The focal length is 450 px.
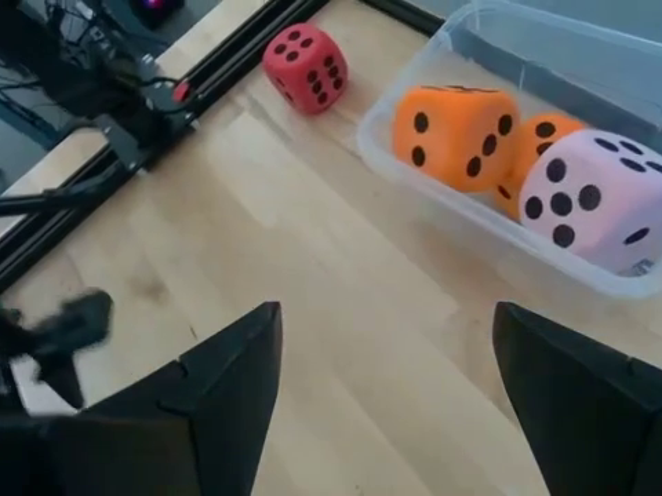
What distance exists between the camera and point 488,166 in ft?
1.183

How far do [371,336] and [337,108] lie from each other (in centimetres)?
31.5

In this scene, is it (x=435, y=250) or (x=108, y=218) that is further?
(x=108, y=218)

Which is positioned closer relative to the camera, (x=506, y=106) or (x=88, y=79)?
(x=506, y=106)

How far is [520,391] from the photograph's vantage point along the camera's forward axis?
0.092 meters

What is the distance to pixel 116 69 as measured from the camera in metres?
0.578

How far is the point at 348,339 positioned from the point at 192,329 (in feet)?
0.637

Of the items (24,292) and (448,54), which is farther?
(24,292)

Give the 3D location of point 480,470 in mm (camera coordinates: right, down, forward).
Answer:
(128, 190, 375)

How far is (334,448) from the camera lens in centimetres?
42.5

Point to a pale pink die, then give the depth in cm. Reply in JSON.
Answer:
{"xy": [602, 197], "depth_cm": 28.0}

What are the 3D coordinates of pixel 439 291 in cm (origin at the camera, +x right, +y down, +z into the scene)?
(11.1, 4.4, 45.2)

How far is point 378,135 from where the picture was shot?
386 millimetres

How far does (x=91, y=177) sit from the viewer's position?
0.699 metres

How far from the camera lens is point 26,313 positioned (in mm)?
640

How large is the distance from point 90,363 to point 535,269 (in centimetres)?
53.0

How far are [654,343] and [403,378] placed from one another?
0.721ft

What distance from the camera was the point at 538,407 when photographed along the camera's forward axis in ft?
0.280
